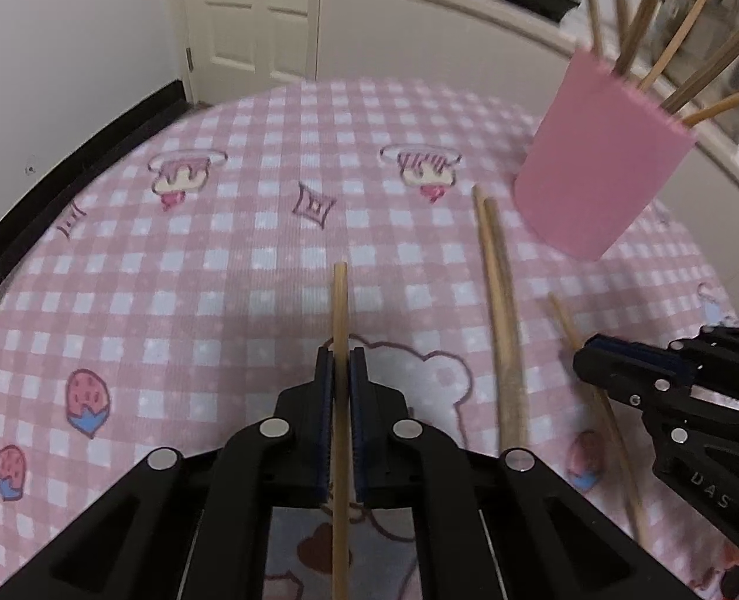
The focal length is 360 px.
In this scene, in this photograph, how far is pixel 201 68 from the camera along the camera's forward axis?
3.807ft

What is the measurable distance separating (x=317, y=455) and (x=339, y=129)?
211mm

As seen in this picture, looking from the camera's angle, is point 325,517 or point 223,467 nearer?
point 223,467

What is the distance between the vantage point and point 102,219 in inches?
6.55

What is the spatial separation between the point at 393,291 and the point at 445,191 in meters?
0.079

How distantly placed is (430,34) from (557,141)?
12.10 inches

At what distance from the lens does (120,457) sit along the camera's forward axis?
4.45 inches

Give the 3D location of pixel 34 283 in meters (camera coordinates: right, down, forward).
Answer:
(-0.187, -0.004, 0.139)

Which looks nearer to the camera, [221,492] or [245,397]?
[221,492]

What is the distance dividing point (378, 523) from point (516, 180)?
0.684 feet

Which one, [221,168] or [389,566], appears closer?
[389,566]

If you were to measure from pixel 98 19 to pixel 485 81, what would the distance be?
134.5cm

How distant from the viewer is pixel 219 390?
0.136 metres

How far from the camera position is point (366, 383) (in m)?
0.102

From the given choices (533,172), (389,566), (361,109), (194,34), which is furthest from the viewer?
(194,34)

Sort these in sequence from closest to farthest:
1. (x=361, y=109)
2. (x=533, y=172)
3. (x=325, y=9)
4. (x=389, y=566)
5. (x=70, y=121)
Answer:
1. (x=389, y=566)
2. (x=533, y=172)
3. (x=361, y=109)
4. (x=325, y=9)
5. (x=70, y=121)

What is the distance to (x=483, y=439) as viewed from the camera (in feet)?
0.463

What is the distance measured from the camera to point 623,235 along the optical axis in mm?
218

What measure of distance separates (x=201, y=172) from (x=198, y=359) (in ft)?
0.387

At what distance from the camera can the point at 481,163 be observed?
0.744ft

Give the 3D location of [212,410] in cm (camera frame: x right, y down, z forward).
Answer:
(-6.2, 4.5, 13.2)

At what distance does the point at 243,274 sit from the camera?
0.536 feet

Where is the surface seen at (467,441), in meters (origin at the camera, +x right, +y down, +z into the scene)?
(0.041, 0.060, 0.140)
